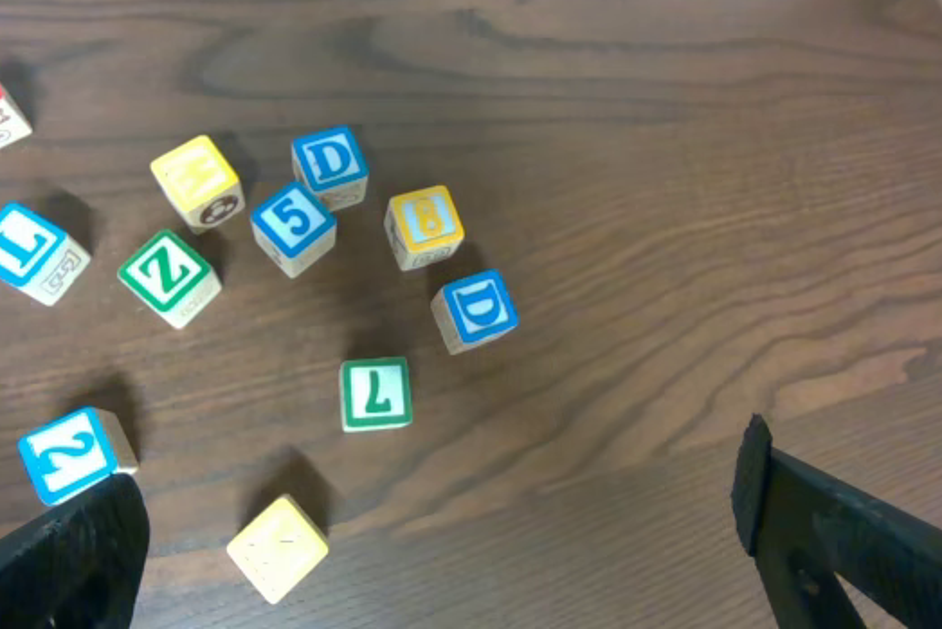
Operator: With 0.4 meters more along my pointing direction, would I still be short of the yellow cube turned cornerwise @ (424, 226)? Yes or no?
Robot: no
Operator: Is the blue-edged cube @ (476, 314) rightward of where the gripper currently is? Yes or no?
Robot: yes
Operator: Where is the yellow cube turned cornerwise @ (424, 226) left-right relative to the gripper fingers, and how far?
Robot: 0.004 meters left
Operator: I need the approach-axis distance from the fingertips to the blue-edged cube @ (476, 314).
Robot: 0.183 meters
